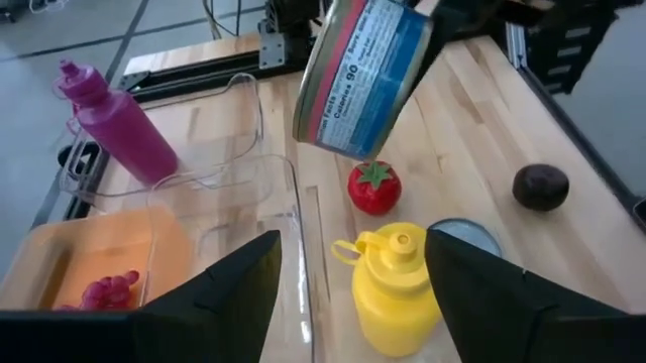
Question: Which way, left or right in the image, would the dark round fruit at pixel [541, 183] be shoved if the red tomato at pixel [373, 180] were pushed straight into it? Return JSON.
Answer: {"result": "right"}

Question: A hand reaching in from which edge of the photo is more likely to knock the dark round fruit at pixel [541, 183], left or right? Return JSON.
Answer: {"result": "right"}

